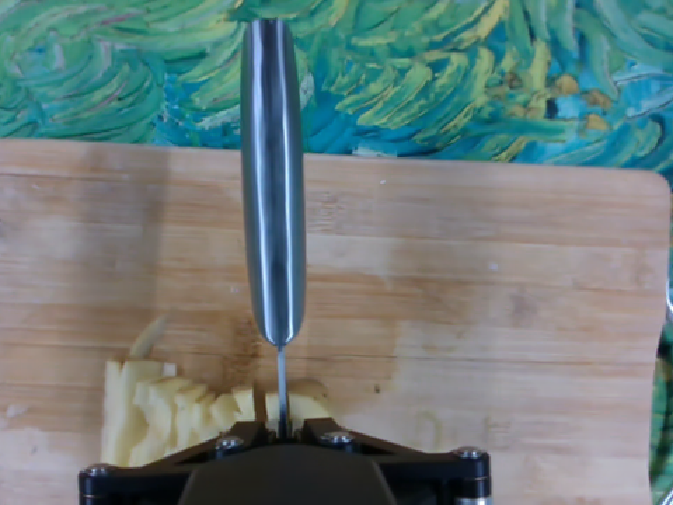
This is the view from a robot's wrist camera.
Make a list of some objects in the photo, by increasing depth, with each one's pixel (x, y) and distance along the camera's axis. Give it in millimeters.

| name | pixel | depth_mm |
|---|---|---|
| yellow potato slice | [225, 410] | 286 |
| yellow potato slice | [243, 396] | 288 |
| yellow potato slice | [143, 344] | 306 |

